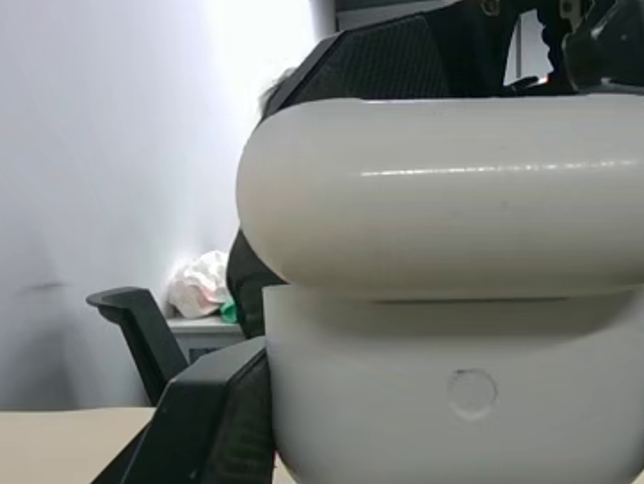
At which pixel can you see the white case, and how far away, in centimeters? 468,406, 8 centimeters
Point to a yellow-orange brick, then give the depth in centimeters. There isn't a yellow-orange brick in this view.
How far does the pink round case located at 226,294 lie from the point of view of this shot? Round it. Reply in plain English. I can't spot any pink round case.
